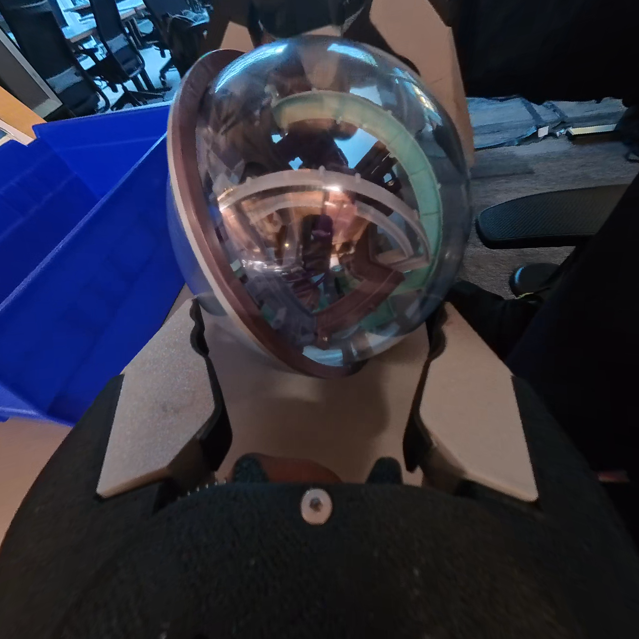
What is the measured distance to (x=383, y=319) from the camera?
4.20 inches

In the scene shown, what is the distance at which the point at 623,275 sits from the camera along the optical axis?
18.3cm

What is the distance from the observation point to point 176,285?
0.26 metres

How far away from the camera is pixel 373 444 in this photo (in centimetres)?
16.4

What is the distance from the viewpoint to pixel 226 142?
0.299ft

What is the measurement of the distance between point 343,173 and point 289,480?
0.16m

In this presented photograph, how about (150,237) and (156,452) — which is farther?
(150,237)

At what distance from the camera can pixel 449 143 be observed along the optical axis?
100 millimetres

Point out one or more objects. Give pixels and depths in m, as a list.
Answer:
- pale green track [429,193]: 0.097 m
- blue plastic bin [76,249]: 0.160 m
- beige table [21,459]: 0.193 m
- maze ball [318,207]: 0.092 m
- black chair seat [553,214]: 0.332 m

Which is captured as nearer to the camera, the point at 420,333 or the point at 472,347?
the point at 472,347

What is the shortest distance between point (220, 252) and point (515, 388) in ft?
0.33

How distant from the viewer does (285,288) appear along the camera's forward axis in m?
0.10

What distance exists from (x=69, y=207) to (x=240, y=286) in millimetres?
396

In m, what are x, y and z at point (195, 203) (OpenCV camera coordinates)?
(-0.040, -0.037, 0.086)

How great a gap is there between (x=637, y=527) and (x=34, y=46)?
3.30 meters

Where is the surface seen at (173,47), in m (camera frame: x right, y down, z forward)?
(-0.862, -1.601, 1.580)

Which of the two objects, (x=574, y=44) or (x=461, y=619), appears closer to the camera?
(x=461, y=619)

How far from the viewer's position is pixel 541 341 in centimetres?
25.6
